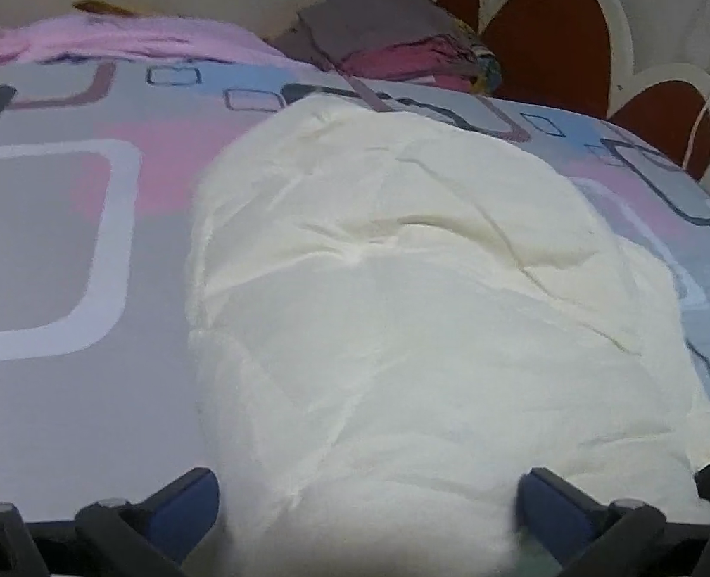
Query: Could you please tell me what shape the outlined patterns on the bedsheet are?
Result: They are mostly rectangles, many of them with rounded corners.
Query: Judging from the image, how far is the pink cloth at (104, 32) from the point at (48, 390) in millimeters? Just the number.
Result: 700
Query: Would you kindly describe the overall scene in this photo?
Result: A crumpled, cream-coloured piece of fabric lies on a bed covered with a patterned sheet in grey, pink and blue. More cloths rest at the far side of the bed, near a brown and cream headboard. Parts of a dark gripper can be seen at the bottom of the view.
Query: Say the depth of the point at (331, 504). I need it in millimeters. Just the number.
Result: 125
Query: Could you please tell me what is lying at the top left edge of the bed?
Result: A pink cloth.
